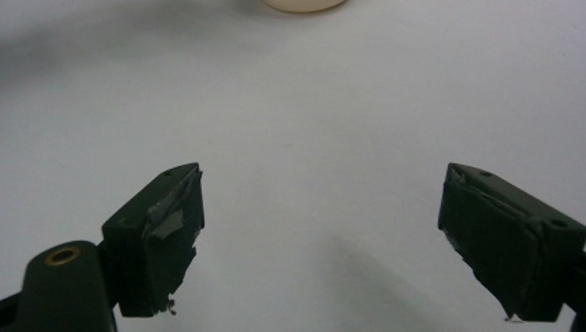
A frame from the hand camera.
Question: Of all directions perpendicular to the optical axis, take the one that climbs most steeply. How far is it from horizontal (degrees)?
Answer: 35

